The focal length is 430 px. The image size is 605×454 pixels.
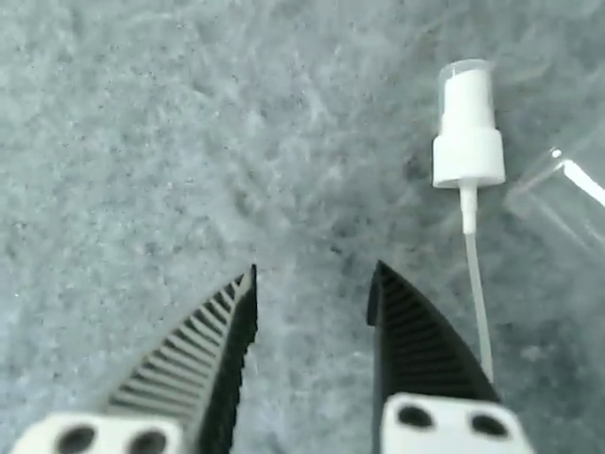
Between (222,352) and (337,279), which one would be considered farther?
(337,279)

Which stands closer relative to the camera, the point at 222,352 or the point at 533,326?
the point at 222,352

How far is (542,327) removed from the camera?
14.1 centimetres

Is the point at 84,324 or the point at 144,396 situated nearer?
the point at 144,396

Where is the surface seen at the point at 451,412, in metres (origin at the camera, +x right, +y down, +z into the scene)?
(0.026, 0.032, 0.075)

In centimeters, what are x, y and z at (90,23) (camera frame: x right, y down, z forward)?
(-8.9, -8.7, 18.0)

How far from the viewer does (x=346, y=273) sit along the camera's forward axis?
15.4cm

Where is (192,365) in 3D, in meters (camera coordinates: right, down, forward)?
(-0.023, 0.028, 0.090)

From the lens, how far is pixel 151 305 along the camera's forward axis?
0.167 meters

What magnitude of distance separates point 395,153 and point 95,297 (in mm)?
130

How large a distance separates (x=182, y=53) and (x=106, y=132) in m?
0.045

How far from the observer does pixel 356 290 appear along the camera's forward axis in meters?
0.153

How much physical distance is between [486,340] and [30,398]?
179mm

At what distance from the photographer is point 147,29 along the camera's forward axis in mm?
174

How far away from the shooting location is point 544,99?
0.476ft

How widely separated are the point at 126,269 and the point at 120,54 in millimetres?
88

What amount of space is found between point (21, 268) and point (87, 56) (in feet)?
0.304

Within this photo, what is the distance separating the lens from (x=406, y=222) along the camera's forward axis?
151mm

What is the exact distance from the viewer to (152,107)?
17.2 cm

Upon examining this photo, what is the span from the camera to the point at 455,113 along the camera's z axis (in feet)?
0.469

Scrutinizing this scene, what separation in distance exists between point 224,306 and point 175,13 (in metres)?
0.128
